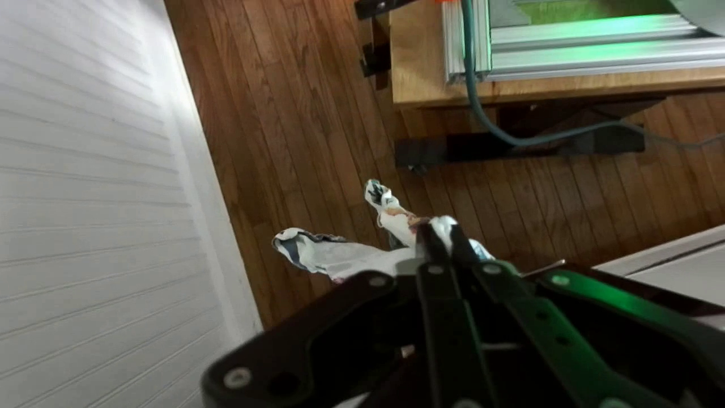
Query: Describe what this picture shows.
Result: A black gripper reaches over a wood plank floor toward a crumpled white cloth-like item with colored patches, with a white paneled surface on the left and a wooden platform holding metal rails at the top right.
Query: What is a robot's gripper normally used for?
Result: It is used to grasp and hold objects so they can be moved.
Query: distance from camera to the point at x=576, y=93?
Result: ~0.417 metres
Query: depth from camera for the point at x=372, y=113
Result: ~1.246 metres
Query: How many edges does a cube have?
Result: 12 edges
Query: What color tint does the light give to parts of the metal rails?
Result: Green
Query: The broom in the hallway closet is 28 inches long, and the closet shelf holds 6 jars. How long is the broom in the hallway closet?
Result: 28 inches
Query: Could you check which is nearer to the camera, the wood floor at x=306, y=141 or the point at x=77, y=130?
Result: The point at x=77, y=130
